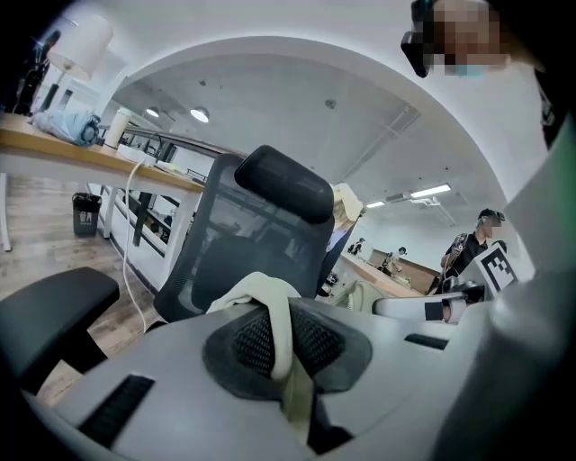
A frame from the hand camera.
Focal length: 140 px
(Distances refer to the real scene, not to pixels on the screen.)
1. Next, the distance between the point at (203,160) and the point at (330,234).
6984 millimetres.
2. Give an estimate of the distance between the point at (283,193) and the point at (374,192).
5481 millimetres.
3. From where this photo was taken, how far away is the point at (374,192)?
4511 millimetres.
